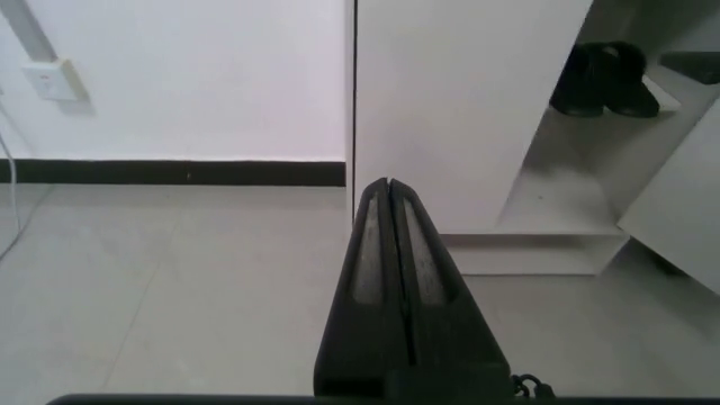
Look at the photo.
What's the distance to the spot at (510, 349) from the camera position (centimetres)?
52.0 centimeters
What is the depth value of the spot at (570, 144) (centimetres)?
62.9 centimeters
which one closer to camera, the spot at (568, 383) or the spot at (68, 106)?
The spot at (568, 383)
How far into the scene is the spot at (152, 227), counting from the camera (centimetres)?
64.5 centimeters
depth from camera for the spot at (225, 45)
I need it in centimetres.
54.7 centimeters
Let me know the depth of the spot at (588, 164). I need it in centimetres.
59.1 centimeters
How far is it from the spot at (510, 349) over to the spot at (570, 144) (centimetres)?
36.6 centimeters
